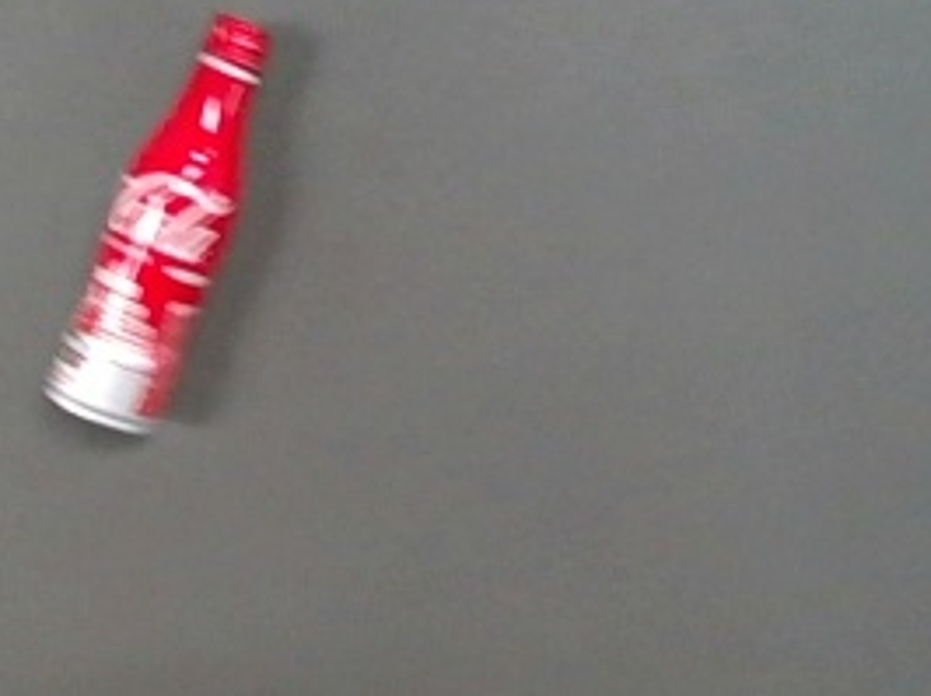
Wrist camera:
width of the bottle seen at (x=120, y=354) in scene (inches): 2.1
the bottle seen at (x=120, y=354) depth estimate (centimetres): 60.4
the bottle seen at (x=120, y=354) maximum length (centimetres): 18.7
